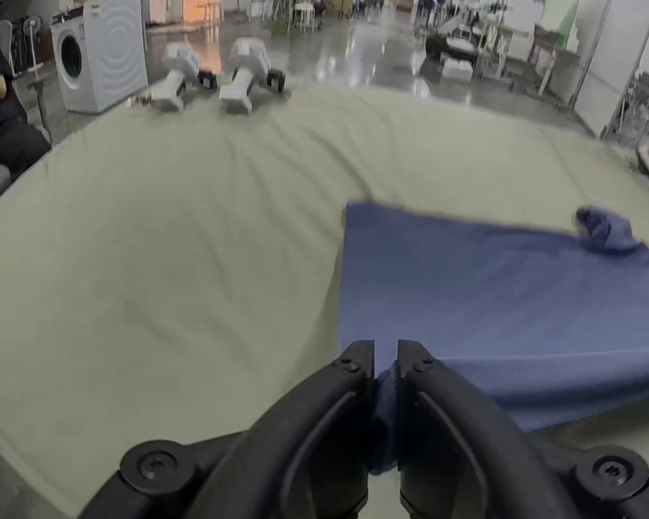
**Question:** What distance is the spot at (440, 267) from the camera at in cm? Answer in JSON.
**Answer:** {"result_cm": 39.4}

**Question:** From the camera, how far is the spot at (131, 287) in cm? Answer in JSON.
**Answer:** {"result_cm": 35.9}

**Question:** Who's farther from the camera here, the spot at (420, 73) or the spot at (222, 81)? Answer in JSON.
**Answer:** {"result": "spot at (420, 73)"}

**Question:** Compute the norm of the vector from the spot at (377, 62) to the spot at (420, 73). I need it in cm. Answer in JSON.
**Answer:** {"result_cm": 61.2}

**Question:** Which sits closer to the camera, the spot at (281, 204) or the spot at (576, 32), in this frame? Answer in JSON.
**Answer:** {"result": "spot at (281, 204)"}

